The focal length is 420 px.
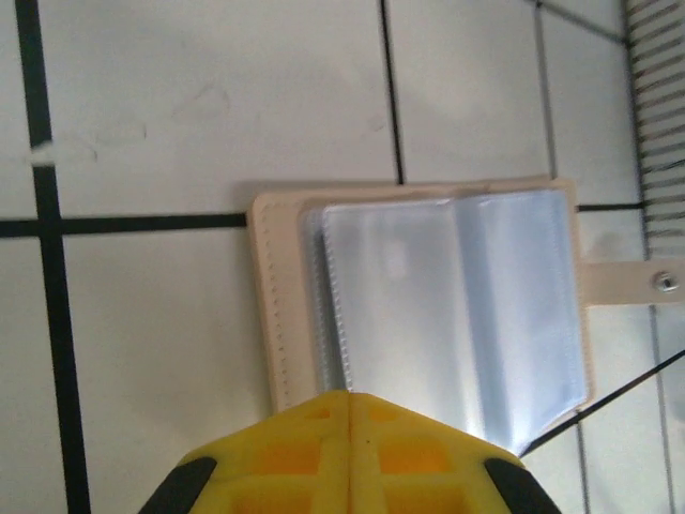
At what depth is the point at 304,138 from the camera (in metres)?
0.12

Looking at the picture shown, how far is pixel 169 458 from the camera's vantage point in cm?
9.7

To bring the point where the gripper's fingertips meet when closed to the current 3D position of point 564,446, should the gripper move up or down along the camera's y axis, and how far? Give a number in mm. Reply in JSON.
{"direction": "down", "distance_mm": 51}

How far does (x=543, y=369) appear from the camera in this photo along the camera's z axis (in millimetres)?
171

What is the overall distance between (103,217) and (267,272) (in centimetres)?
4.0

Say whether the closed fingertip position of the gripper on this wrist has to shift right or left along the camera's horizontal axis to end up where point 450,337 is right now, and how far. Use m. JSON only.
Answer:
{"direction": "right", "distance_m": 0.035}

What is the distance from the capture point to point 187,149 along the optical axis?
103 millimetres

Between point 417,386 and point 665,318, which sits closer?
point 417,386

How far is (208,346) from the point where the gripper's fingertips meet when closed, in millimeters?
37

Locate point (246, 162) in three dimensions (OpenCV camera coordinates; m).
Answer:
(-0.025, -0.026, 0.111)

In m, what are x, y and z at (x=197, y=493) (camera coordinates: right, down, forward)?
(-0.019, 0.031, 0.056)

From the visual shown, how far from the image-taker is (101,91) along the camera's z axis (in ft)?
0.30

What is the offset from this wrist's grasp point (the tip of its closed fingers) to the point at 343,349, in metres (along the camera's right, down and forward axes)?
(-0.001, -0.009, 0.024)

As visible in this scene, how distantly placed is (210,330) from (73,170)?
46mm

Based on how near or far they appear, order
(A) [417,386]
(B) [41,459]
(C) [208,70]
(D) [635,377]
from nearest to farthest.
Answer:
(B) [41,459]
(C) [208,70]
(A) [417,386]
(D) [635,377]

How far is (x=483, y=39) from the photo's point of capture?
173 mm

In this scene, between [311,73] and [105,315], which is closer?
[105,315]

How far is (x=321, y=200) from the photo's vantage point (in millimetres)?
124

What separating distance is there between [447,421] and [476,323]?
0.03 metres

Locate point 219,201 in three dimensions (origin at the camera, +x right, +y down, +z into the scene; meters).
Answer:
(-0.030, -0.015, 0.107)

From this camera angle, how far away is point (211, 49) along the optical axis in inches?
4.23

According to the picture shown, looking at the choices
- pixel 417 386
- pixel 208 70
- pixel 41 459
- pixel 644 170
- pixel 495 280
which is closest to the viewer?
pixel 41 459

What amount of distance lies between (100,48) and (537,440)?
0.674ft

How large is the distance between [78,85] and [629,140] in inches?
11.16

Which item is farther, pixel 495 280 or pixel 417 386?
pixel 495 280

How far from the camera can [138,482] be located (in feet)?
0.30
